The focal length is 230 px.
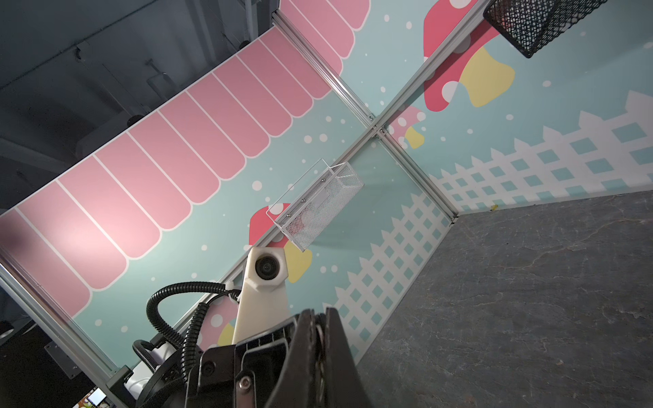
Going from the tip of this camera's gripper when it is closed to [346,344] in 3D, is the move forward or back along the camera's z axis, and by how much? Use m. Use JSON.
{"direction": "back", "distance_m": 0.021}

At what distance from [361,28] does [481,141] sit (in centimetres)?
44.4

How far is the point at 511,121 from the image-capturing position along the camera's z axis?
0.526m

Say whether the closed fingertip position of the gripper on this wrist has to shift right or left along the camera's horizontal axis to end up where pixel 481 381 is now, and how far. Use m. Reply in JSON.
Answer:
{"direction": "right", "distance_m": 0.266}

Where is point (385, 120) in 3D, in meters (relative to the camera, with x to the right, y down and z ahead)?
(0.222, -0.242, 0.788)

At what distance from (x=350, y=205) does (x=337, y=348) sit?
729 mm

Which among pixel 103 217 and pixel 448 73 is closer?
pixel 448 73

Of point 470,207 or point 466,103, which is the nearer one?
point 466,103

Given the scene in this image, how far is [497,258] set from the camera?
1.751ft

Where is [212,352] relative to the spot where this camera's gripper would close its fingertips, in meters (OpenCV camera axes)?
(-0.069, 0.045, 0.054)

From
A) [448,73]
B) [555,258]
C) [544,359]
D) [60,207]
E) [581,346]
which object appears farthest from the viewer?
[60,207]

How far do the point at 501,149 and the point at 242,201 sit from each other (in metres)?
0.733

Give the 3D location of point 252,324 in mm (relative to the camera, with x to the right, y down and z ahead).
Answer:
(-55, 97, 183)

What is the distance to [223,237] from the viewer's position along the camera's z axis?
69.2 centimetres

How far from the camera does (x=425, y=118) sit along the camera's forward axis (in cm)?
69.3

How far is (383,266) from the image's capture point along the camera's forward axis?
782 millimetres

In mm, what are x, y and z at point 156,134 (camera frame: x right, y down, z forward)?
(-503, -175, 700)

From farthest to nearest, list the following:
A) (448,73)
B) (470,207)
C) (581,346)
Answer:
(470,207), (448,73), (581,346)

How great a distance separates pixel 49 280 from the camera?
58.8 centimetres

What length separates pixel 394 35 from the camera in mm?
596

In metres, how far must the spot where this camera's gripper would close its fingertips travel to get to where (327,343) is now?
0.023

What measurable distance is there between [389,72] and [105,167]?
86.2 cm

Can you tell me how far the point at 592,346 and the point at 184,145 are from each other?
0.951 metres

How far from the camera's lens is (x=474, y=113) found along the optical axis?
1.887ft

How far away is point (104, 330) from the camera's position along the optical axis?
59.5 cm

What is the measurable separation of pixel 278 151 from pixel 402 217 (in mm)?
491

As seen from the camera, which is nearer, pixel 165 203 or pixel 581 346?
pixel 581 346
